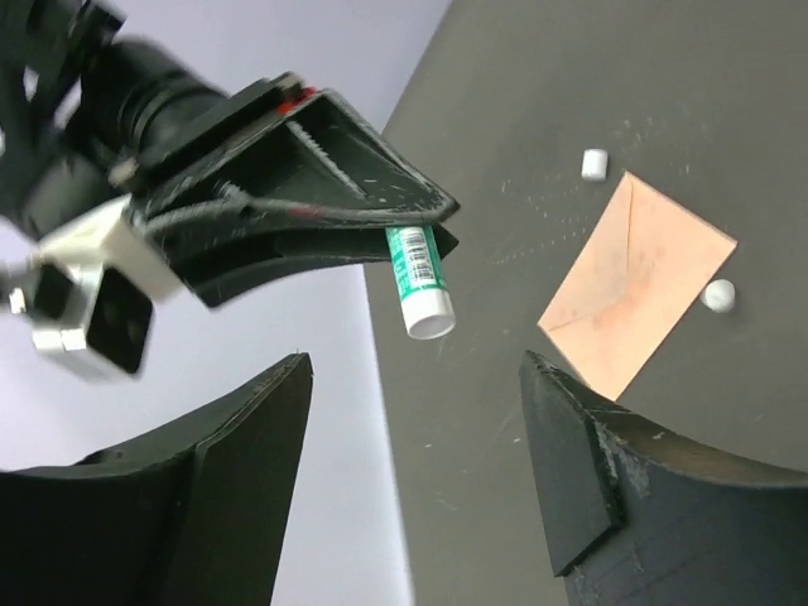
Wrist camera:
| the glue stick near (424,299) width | 1.8 cm |
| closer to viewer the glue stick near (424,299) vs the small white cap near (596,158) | the glue stick |
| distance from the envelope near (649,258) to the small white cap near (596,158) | 10.1 cm |
